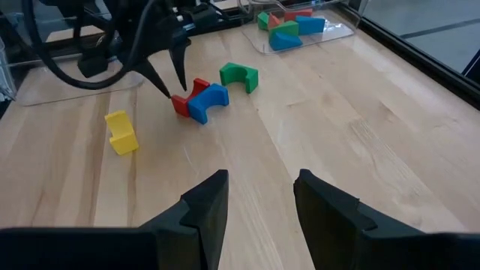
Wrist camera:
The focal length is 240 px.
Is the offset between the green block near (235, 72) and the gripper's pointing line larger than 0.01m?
yep
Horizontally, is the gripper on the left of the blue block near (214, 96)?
nope
